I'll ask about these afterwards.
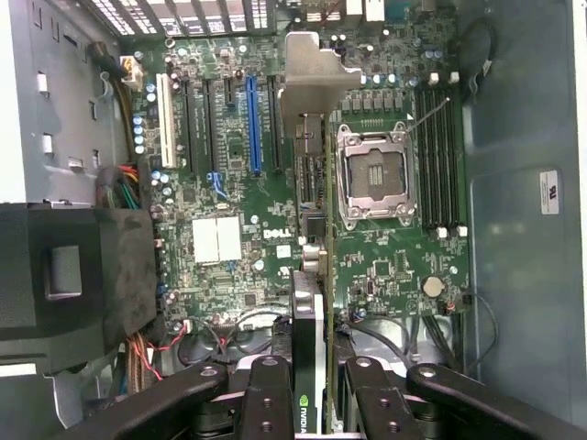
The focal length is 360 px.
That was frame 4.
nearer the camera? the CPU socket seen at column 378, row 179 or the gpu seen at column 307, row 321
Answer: gpu
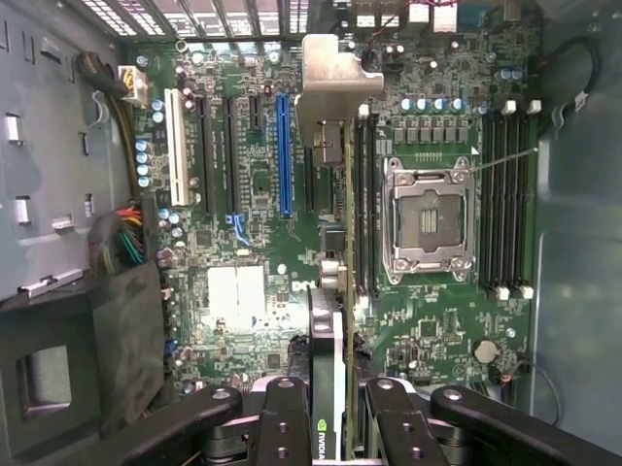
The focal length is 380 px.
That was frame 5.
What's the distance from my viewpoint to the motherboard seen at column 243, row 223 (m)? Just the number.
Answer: 0.306
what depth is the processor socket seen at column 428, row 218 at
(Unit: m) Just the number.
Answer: 0.310
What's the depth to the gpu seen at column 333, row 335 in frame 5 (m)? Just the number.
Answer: 0.133
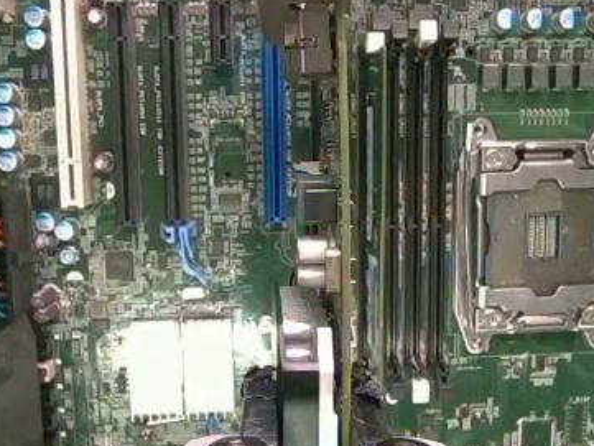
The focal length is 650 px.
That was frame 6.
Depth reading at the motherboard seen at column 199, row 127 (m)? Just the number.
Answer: 0.267
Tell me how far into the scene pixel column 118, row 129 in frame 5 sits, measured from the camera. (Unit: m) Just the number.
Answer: 0.285
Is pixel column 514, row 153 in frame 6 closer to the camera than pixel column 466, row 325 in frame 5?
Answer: yes
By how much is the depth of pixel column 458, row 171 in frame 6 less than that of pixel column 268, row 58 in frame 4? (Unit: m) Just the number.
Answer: 0.072
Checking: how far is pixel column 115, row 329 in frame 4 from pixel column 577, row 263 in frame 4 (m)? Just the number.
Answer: 0.307
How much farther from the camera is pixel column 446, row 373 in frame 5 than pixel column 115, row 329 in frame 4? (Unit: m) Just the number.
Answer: 0.082
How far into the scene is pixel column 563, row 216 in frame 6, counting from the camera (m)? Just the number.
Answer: 0.282
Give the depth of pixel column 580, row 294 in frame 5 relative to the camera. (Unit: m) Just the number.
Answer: 0.271
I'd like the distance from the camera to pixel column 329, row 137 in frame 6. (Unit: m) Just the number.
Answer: 0.267
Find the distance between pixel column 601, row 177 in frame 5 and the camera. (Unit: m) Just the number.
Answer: 0.251
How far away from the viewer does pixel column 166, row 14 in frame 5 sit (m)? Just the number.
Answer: 0.247
